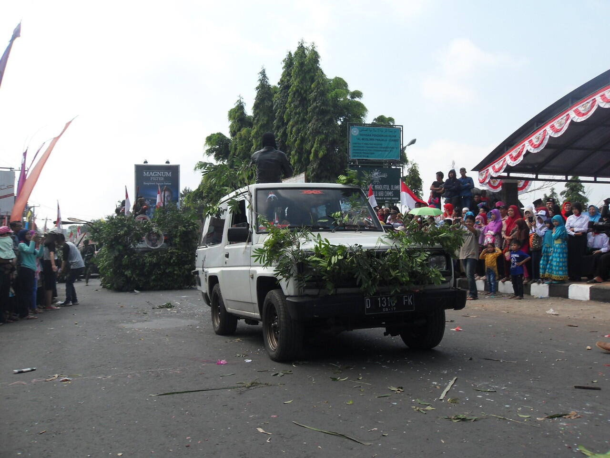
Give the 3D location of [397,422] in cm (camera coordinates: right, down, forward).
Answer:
(64, 134, 411)

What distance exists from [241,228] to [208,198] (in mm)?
1901

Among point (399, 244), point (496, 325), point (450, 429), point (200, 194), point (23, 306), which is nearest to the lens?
point (450, 429)

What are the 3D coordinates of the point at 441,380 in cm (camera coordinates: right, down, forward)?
(121, 135, 523)

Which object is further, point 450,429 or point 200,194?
point 200,194

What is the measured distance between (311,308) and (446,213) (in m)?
11.8

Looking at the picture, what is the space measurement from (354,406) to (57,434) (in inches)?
84.4

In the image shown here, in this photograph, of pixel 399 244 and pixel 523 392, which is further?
pixel 399 244

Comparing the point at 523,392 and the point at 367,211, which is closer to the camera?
the point at 523,392

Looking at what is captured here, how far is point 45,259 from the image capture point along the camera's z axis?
13.4 m

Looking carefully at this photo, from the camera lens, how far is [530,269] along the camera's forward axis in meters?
13.5

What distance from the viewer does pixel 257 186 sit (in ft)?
23.5

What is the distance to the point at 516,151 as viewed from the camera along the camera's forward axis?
14.4m

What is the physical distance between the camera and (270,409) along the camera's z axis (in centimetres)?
454

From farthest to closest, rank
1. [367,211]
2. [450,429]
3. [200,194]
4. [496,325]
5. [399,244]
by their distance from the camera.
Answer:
[200,194] → [496,325] → [367,211] → [399,244] → [450,429]

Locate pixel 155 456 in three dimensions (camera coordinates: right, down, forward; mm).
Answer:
(-922, 1396, 3629)

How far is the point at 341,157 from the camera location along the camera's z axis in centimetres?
3988

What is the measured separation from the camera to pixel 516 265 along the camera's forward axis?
12.5 meters

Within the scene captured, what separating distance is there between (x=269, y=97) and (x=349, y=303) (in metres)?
41.1

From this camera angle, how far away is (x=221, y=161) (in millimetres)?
7805

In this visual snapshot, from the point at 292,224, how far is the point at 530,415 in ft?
11.2

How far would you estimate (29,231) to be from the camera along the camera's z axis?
1205cm

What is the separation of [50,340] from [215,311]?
2.44 meters
